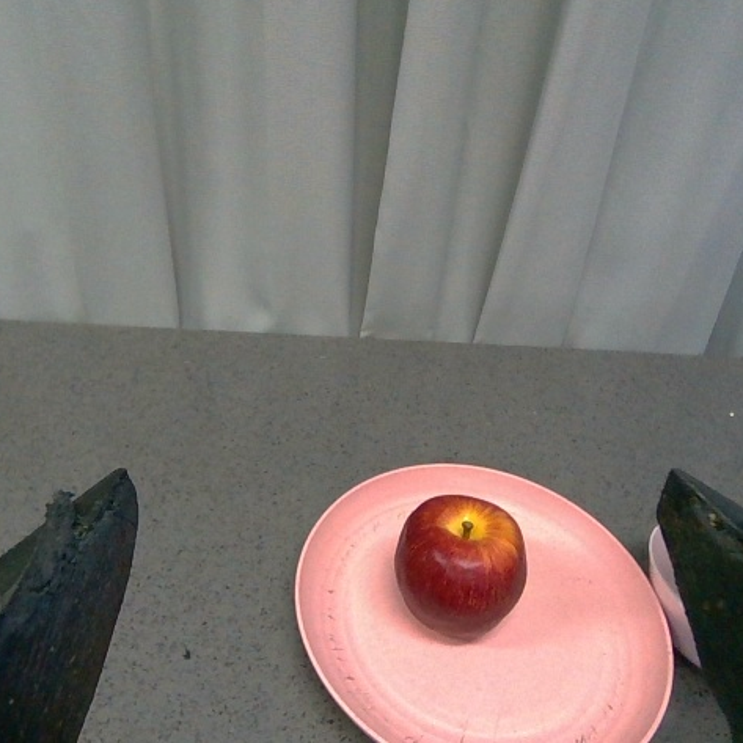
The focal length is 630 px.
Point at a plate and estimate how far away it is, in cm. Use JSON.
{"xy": [538, 679], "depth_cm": 36.9}
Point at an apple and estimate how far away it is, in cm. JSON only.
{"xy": [461, 561], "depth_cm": 35.0}
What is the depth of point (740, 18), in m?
0.532
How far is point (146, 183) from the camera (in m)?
0.612
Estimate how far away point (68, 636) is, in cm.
7.7
